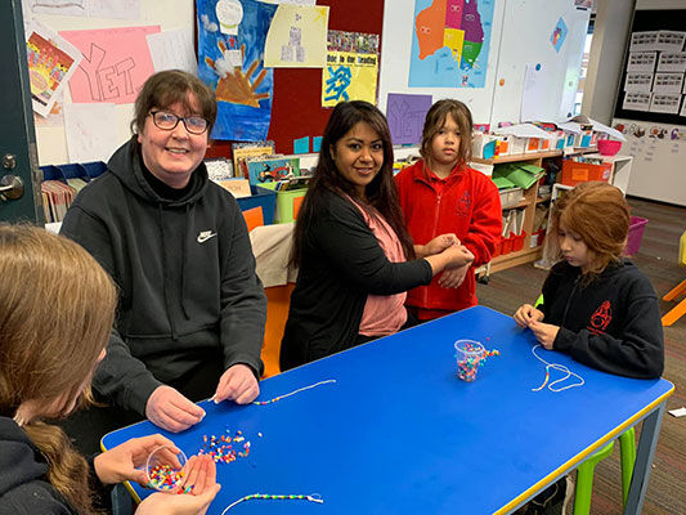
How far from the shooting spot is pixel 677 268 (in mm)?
4853

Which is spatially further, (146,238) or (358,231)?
(358,231)

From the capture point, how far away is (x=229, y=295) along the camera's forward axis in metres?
1.66

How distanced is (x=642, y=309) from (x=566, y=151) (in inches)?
136

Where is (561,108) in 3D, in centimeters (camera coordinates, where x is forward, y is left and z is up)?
(532, -212, 144)

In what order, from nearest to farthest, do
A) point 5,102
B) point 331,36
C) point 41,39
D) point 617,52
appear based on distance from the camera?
point 5,102, point 41,39, point 331,36, point 617,52

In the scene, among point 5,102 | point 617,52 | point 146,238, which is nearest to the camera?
point 146,238

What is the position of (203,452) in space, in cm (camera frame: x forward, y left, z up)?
(113, 29, -40)

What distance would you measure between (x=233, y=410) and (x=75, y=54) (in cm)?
173

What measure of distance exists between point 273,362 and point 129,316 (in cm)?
93

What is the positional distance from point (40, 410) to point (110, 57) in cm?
198

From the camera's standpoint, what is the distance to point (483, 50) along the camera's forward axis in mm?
4188

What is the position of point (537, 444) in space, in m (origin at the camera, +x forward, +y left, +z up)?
(1.22, -0.43, -0.41)

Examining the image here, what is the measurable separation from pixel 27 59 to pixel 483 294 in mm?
3224

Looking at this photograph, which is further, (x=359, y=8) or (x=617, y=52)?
(x=617, y=52)

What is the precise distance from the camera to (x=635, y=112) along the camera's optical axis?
702 centimetres

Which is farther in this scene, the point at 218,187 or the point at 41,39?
the point at 41,39

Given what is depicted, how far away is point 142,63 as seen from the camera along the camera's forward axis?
96.5 inches

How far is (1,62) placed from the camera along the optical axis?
1745 millimetres

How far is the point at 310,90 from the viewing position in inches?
124

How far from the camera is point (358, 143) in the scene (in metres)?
1.90

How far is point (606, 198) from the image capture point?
162 cm

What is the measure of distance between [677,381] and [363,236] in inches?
89.6
